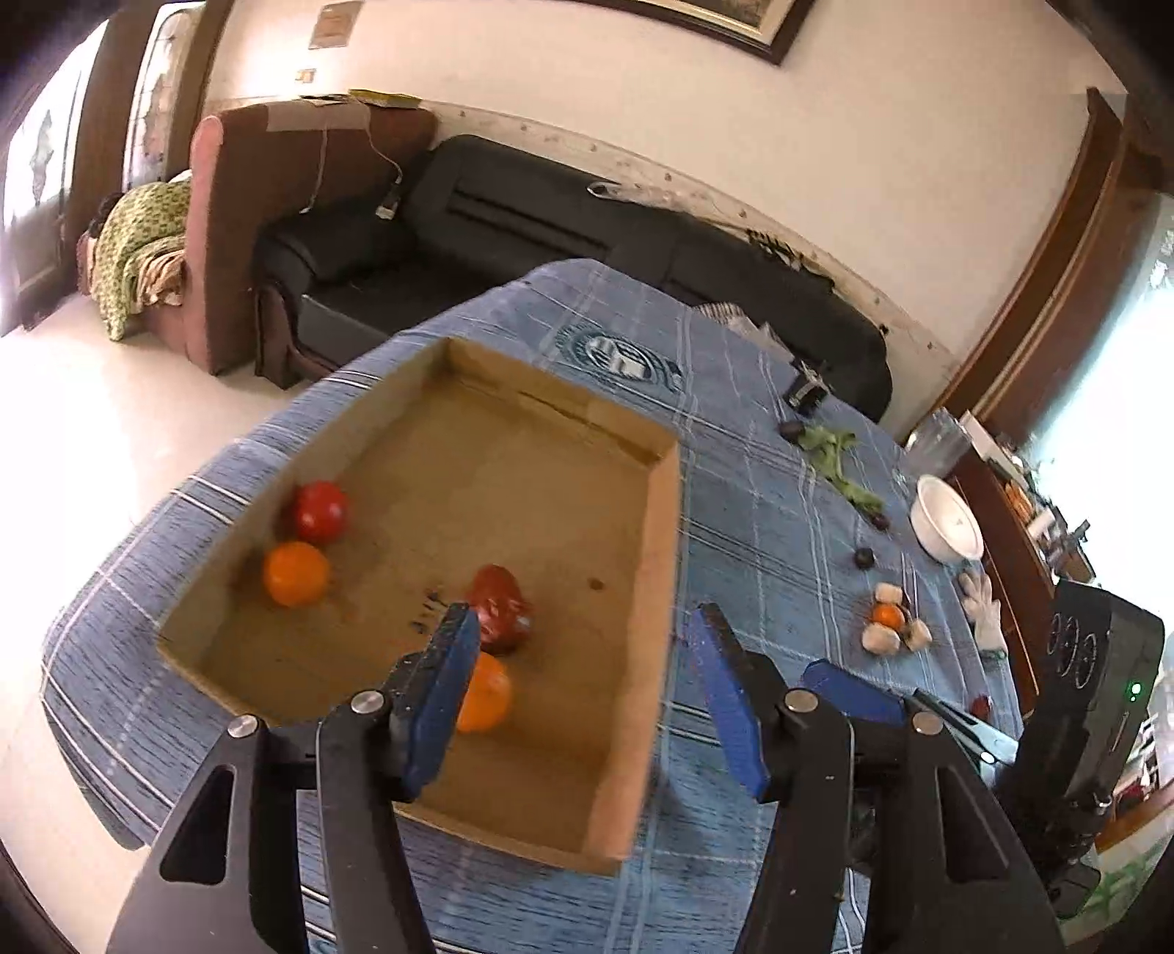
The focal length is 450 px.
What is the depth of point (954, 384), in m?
1.16
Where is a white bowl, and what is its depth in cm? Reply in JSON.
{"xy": [946, 517], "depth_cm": 53.2}
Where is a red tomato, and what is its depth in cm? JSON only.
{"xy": [321, 509], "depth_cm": 20.2}
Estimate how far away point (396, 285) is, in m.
1.18
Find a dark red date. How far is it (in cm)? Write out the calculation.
Location: (500, 598)
Endpoints: (486, 565), (512, 650)
Apparent size = √((512 − 486)² + (650 − 565)²) = 89 px
True size ≈ 4.4 cm
Depth = focal length × true size / apparent size = 450 × 4.4 / 89 = 22.2 cm
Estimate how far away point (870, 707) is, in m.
0.16
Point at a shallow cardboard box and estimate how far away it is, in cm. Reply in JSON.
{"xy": [665, 556], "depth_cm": 26.5}
